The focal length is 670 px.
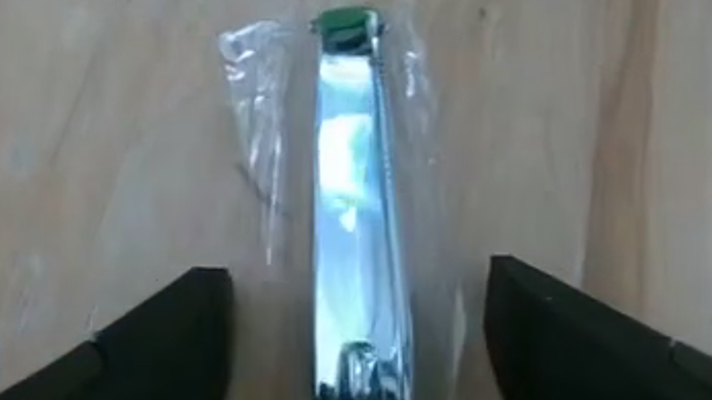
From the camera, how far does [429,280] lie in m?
0.089

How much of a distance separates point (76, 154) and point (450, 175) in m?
0.051

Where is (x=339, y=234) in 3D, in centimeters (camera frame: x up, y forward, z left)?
(-0.5, 8.9, 0.2)

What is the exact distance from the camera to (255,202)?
0.089 m

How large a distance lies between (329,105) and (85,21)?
37 mm

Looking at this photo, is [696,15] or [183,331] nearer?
[183,331]

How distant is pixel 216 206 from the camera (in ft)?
0.289

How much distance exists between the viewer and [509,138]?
9.3cm

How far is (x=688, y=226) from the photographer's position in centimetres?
9.3

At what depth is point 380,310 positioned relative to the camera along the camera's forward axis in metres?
0.088

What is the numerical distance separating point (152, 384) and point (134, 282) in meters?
0.023

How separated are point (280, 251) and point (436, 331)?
0.074 feet

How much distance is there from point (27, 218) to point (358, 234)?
0.045 meters

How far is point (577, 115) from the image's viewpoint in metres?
0.095

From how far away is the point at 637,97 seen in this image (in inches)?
3.78

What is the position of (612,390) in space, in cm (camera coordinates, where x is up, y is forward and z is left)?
(-1.9, 6.9, -2.5)

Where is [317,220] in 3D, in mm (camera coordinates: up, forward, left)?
(-3, 89, 5)

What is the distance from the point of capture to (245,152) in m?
0.090
